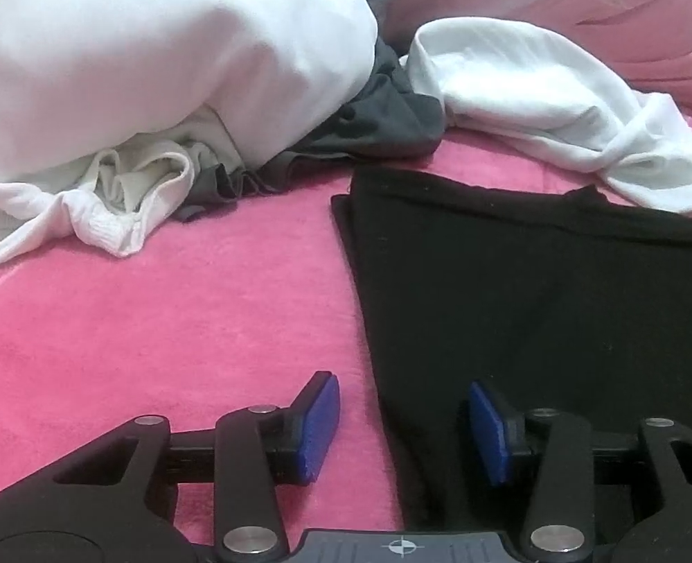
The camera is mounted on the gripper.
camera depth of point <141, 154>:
23.8 centimeters
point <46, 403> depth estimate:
14.2 centimeters
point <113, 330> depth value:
17.4 centimeters
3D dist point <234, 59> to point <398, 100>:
11.9 centimeters
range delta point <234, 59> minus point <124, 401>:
7.0 centimeters
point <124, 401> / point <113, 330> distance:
3.5 centimeters
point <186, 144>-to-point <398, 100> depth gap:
5.1 centimeters
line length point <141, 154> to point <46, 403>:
13.9 centimeters
